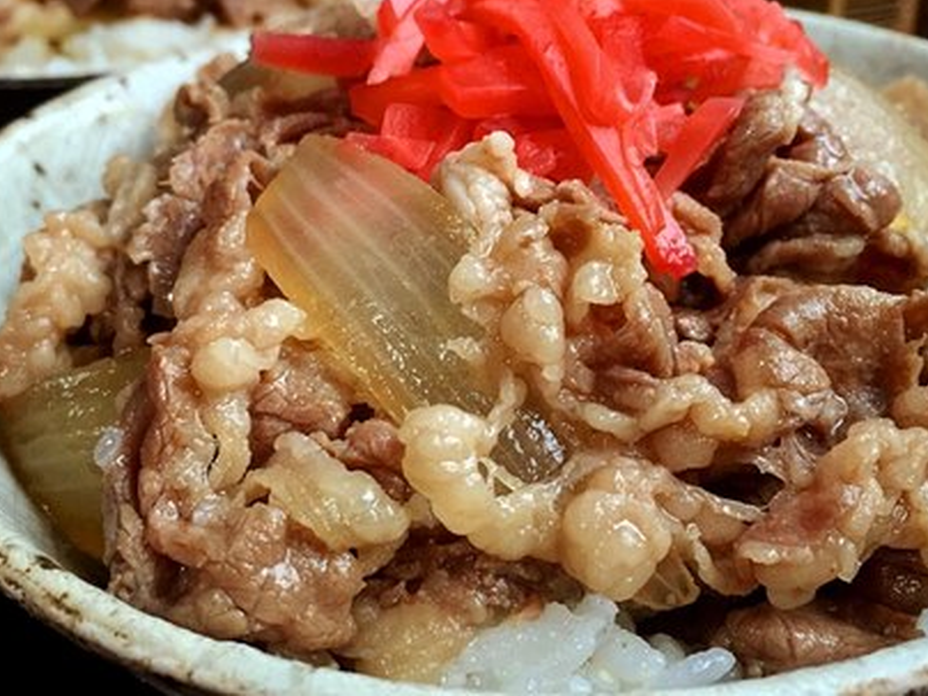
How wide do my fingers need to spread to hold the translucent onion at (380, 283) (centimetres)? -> 2.2 centimetres.
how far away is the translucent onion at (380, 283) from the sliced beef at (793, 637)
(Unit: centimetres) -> 6.5 centimetres.
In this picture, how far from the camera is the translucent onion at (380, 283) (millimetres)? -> 268 millimetres.
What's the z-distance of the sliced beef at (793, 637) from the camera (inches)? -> 10.0 inches.
